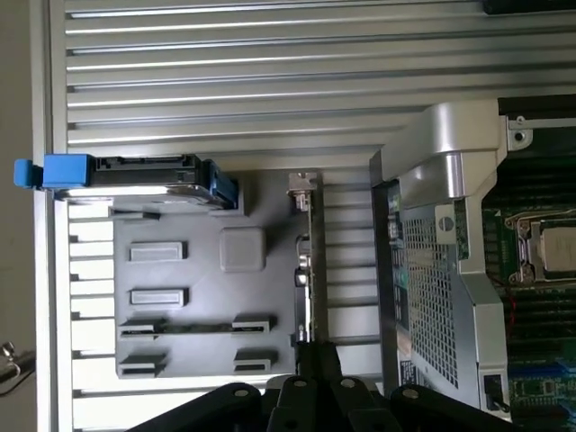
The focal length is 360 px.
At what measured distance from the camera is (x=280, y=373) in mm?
357

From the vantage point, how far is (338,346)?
367 millimetres

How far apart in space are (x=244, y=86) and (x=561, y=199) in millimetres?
344

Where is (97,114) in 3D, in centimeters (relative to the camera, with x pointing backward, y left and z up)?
(-37.9, 20.5, 11.4)

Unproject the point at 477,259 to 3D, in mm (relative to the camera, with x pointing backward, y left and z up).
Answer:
(-215, -116, -24)

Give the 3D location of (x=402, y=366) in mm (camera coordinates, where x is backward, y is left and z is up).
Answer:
(-343, -113, -143)

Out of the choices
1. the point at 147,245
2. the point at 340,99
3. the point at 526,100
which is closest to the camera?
the point at 526,100

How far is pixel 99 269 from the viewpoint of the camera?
1.218 feet

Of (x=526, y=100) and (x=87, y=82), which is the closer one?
(x=526, y=100)

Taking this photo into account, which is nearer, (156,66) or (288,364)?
(288,364)

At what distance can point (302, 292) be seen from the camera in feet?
0.962

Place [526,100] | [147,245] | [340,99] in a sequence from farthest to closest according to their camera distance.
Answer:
1. [340,99]
2. [147,245]
3. [526,100]

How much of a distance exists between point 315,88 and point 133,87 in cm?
19.6

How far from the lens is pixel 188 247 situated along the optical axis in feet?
1.192

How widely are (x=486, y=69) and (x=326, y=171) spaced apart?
207 millimetres

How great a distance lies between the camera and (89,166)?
0.703 feet

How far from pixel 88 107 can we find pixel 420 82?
361 mm

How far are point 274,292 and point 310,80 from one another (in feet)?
0.747

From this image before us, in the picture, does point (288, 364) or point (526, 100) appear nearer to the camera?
point (526, 100)

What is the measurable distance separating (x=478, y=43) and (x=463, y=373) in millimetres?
346

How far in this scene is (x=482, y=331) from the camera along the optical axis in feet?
0.647

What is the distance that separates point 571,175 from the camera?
35.1 centimetres

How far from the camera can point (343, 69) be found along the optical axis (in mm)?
380
